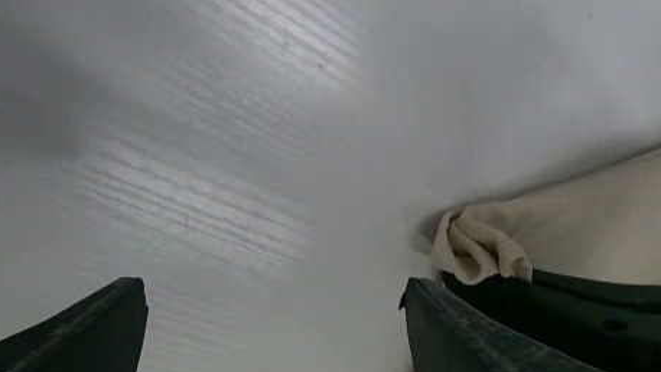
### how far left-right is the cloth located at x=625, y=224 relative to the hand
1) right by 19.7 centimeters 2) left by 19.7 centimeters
1) right by 19.7 centimeters

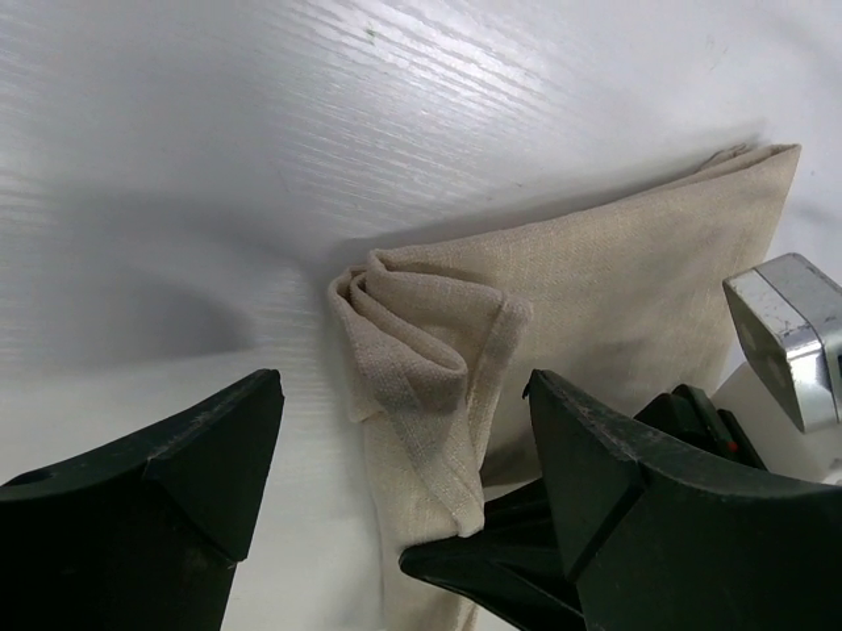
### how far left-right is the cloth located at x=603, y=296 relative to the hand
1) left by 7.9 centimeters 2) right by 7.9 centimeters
2) right by 7.9 centimeters

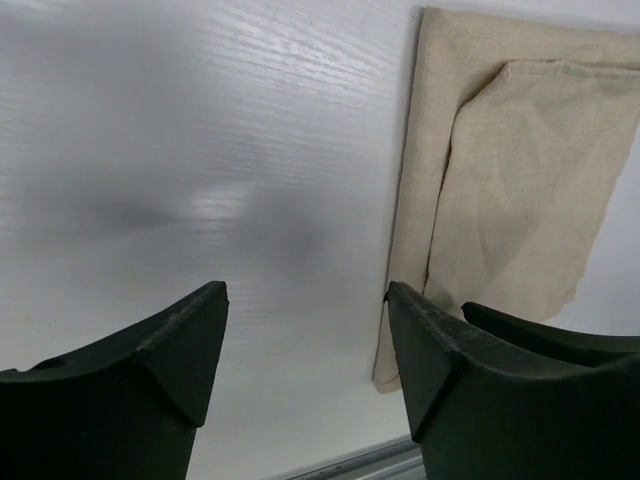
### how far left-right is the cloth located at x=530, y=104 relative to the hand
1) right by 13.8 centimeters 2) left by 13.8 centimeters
1) right by 13.8 centimeters

